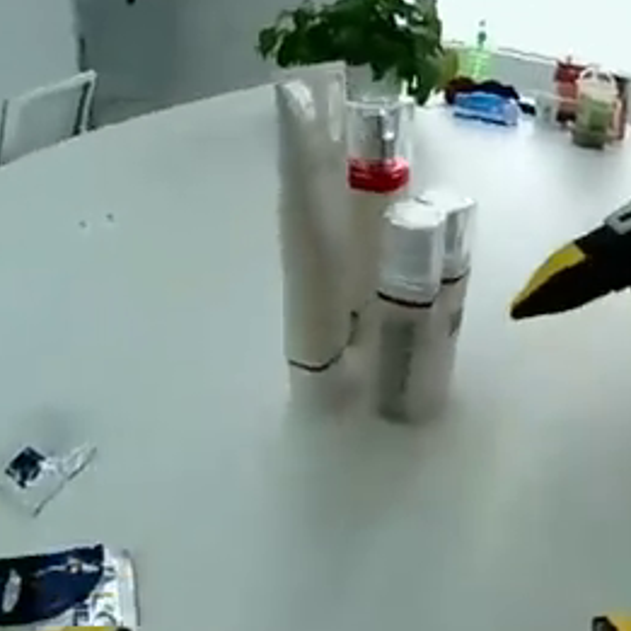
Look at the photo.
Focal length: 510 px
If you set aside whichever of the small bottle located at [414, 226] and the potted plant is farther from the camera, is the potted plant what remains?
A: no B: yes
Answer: A
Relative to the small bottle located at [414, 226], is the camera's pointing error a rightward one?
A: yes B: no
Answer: B
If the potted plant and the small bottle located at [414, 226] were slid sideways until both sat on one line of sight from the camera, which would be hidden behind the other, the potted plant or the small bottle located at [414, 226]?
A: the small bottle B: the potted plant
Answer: B
